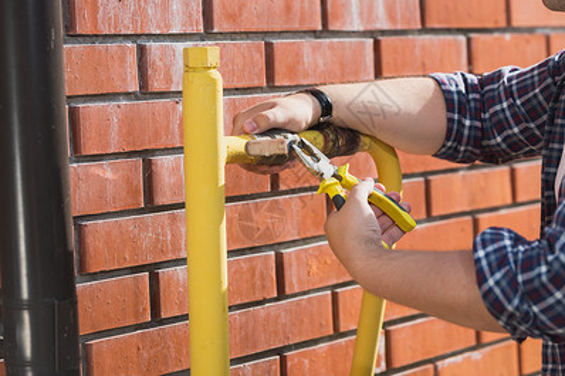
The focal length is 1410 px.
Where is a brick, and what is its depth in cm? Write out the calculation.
Position in the image: (134, 9)
Edges: (68, 9), (200, 9)
Size in the image = 200 − 68 = 132 px
Real size ≈ 21.3 cm
Depth = focal length × real size ÷ size in the image = 1410 × 21.3 ÷ 132 = 227.5 cm
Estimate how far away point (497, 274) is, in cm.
192.3
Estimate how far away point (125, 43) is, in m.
2.278
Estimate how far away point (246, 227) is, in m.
2.452
